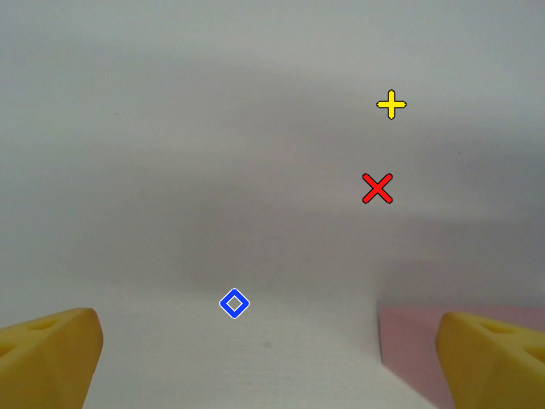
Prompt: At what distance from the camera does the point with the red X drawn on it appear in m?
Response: Around 0.268 meters

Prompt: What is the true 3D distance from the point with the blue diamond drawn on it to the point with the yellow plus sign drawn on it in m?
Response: Around 0.215 meters

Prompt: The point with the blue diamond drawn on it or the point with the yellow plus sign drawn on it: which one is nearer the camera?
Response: The point with the blue diamond drawn on it

